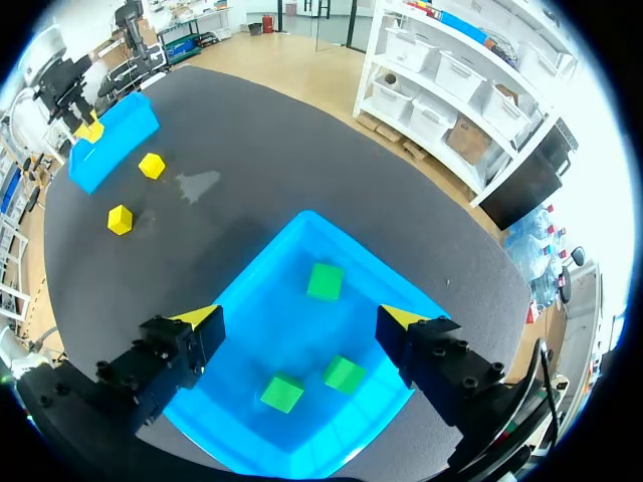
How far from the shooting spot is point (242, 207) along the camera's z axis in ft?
0.85

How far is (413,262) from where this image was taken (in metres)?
0.24

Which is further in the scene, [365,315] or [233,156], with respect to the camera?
[233,156]

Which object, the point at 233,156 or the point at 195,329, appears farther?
the point at 233,156

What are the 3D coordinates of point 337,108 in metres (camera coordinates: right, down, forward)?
(0.219, -0.986, 1.448)

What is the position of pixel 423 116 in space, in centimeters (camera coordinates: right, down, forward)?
(71.8, -74.1, 104.4)

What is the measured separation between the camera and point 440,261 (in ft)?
0.79

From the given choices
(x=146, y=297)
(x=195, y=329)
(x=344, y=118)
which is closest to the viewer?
(x=195, y=329)

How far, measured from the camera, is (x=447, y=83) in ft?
2.50

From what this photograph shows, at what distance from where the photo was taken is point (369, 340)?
7.79 inches

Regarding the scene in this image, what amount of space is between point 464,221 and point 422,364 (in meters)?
0.29

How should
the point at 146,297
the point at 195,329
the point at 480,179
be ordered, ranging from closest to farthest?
the point at 195,329
the point at 146,297
the point at 480,179

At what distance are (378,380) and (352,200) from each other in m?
0.22

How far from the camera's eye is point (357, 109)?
4.387 ft

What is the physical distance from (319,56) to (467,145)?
6.641 ft

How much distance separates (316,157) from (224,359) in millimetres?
289

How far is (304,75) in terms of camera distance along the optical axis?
1655 mm

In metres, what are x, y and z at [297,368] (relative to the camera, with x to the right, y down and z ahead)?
(-0.011, 0.136, 0.186)

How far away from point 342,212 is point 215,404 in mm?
277

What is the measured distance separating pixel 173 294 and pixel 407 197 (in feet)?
1.09

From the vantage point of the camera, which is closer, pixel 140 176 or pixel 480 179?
pixel 140 176

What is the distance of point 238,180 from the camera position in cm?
27.7

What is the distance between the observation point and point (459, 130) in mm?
990
